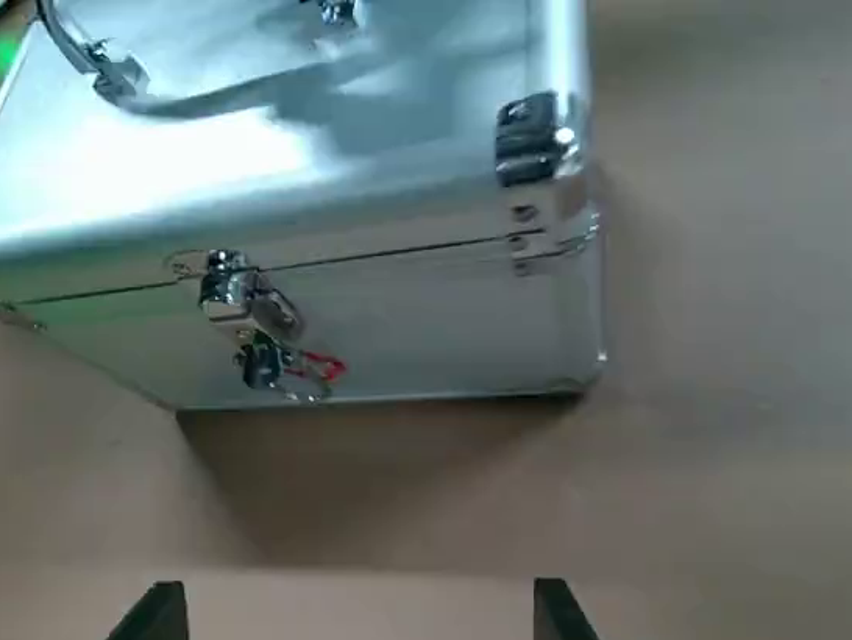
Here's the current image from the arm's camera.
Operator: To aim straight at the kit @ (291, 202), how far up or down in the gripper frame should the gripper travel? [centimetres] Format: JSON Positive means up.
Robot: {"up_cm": 10.4}
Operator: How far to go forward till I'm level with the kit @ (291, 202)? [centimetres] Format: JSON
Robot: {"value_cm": 3.9}
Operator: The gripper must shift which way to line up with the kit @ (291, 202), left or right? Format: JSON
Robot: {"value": "left"}
